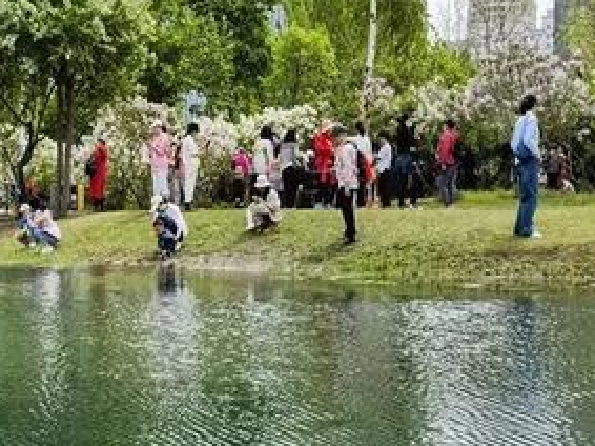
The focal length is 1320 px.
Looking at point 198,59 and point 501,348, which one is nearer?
point 501,348

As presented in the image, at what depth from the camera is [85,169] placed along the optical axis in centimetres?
3272

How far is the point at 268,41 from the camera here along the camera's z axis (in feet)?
177

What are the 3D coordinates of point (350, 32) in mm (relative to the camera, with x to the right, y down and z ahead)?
(1796, -6521, 45182)

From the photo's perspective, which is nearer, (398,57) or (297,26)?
(398,57)

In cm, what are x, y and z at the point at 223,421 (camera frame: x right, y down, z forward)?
(-48, 130, 864)

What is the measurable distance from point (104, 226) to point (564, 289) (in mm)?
10851

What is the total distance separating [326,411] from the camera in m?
8.98

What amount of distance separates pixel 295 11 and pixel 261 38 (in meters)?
4.51

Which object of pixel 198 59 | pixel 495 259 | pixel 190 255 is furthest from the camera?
pixel 198 59

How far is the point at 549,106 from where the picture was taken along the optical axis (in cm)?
3226

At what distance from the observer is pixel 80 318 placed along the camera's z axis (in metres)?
14.3

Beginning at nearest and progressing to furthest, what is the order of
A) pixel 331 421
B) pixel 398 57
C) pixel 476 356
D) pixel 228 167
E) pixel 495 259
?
pixel 331 421 < pixel 476 356 < pixel 495 259 < pixel 228 167 < pixel 398 57

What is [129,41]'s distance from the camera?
29.0 metres

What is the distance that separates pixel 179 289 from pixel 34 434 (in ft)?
30.7

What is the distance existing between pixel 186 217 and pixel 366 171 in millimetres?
3440

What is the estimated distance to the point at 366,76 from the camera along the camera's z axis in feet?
110

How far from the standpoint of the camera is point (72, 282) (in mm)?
18840

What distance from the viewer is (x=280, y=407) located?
9.15 m

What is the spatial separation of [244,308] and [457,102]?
19.7 meters

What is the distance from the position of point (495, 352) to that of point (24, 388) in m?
4.08

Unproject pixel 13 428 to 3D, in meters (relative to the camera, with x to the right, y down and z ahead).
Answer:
(-1.83, 1.32, 8.43)
